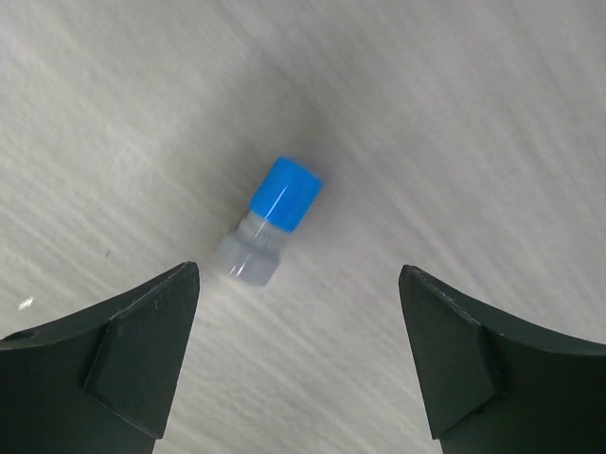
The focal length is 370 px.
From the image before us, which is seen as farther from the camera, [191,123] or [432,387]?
[191,123]

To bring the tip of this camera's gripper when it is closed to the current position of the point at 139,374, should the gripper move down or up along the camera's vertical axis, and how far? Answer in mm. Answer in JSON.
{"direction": "down", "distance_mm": 21}

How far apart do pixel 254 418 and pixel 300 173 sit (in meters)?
0.17

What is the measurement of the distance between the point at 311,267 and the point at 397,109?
10.4 centimetres

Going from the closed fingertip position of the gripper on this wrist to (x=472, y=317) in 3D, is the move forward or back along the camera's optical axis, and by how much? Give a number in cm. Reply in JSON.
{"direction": "back", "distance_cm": 6.1}

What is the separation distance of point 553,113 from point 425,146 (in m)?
0.09

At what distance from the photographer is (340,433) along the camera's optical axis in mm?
267

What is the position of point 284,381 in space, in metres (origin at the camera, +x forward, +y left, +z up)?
(0.245, 0.013, -0.103)

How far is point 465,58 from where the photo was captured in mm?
205

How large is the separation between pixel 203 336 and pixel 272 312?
0.04m

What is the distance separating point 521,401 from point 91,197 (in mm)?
199

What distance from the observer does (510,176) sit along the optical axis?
23.2 centimetres

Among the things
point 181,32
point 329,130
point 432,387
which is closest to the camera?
point 432,387

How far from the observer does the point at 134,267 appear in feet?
0.67

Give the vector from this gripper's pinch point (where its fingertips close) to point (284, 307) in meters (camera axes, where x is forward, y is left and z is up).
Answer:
(0.080, 0.010, -0.032)

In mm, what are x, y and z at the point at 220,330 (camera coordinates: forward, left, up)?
(225, 51, -63)

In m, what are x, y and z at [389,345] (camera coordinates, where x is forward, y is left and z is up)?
(0.252, -0.058, -0.081)

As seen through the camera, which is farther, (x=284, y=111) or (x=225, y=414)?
(x=225, y=414)

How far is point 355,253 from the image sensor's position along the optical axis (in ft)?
0.75

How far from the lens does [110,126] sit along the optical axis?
18.2 centimetres

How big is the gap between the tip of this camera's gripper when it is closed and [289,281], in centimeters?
7.7

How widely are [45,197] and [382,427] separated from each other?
26.5cm

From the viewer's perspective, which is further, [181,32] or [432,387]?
[181,32]

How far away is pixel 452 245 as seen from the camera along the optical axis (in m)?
0.24

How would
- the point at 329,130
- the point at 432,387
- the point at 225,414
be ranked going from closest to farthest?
1. the point at 432,387
2. the point at 329,130
3. the point at 225,414

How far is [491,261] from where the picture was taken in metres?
0.25

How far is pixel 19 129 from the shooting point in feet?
0.57
